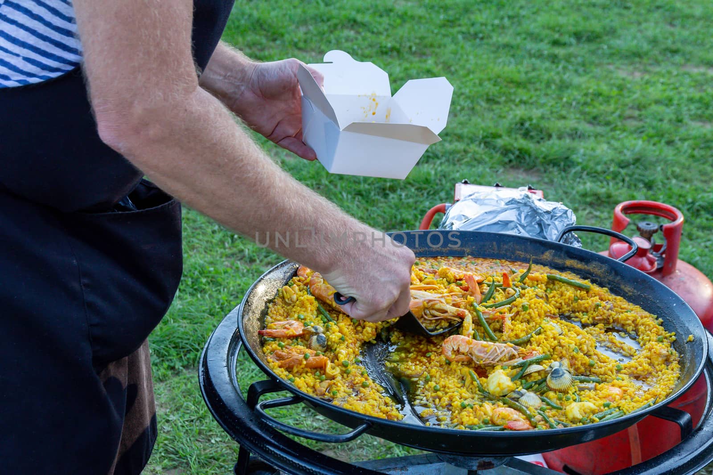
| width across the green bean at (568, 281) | 0.01 metres |
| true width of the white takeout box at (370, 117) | 0.14 metres |
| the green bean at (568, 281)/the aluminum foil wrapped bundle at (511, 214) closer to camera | The green bean |
